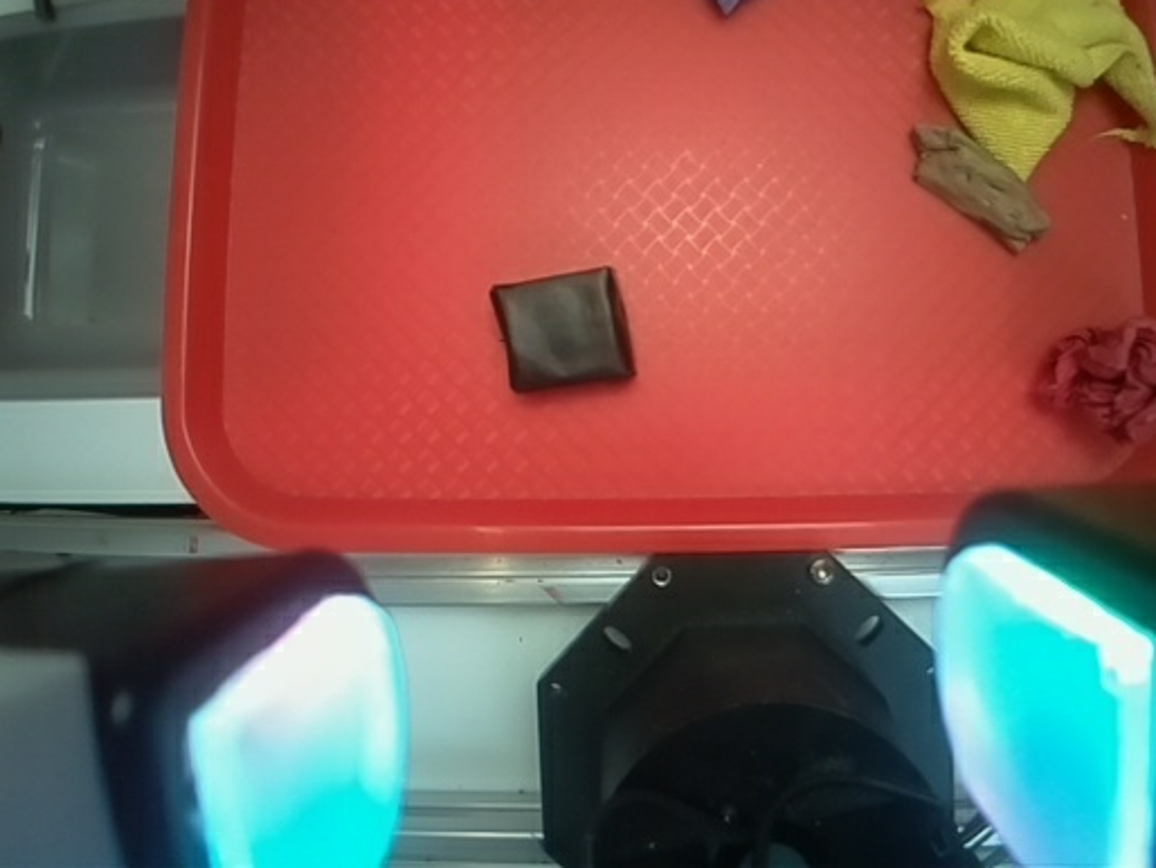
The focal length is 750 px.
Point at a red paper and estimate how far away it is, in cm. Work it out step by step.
Pixel: (1109, 374)
Endpoints: (1090, 426), (1144, 317)
Span in pixels = √((1144 − 1090)² + (426 − 317)²) = 122 px
Real span ≈ 4.5 cm
Distance from the camera = focal length × real span / span in pixels = 750 × 4.5 / 122 = 27.7 cm
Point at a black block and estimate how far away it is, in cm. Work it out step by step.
Pixel: (565, 331)
Endpoints: (505, 342), (627, 322)
Span in pixels = √((627 − 505)² + (342 − 322)²) = 124 px
Real span ≈ 4.7 cm
Distance from the camera = focal length × real span / span in pixels = 750 × 4.7 / 124 = 28.4 cm
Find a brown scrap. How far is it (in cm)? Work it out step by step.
Pixel: (979, 187)
Endpoints: (913, 137), (1041, 233)
Span in pixels = √((1041 − 913)² + (233 − 137)²) = 160 px
Real span ≈ 6.3 cm
Distance from the camera = focal length × real span / span in pixels = 750 × 6.3 / 160 = 29.5 cm
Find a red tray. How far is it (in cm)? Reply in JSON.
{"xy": [403, 127], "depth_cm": 30.1}
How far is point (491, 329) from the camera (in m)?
0.29
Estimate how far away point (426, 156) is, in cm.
30.0
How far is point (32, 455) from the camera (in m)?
0.29
